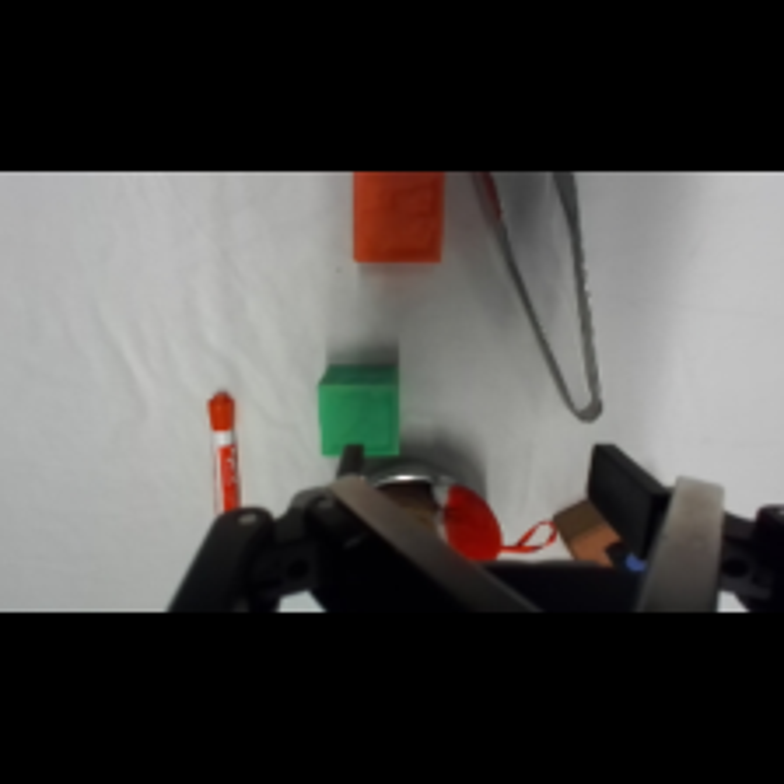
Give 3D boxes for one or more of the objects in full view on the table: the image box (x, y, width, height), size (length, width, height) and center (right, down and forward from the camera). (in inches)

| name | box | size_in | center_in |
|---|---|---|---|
| green cube | [318, 364, 81, 94] | [2.4, 2.2, 2.0] | [-0.9, 0.4, 12.7] |

